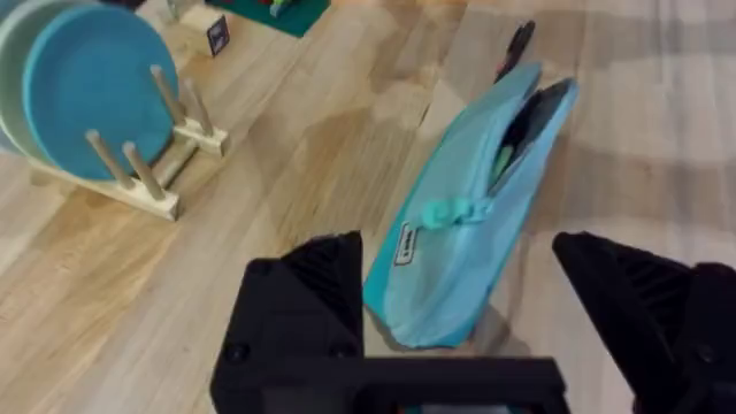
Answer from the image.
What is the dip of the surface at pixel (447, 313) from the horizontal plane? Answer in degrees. About 63°.
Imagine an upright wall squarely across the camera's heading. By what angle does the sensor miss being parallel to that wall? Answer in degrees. About 59°.
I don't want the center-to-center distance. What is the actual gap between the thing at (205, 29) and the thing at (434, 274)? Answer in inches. About 9.4 in.
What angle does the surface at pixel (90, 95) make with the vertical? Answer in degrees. About 10°.
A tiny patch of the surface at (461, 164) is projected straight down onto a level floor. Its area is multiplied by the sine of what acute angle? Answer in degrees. About 29°.
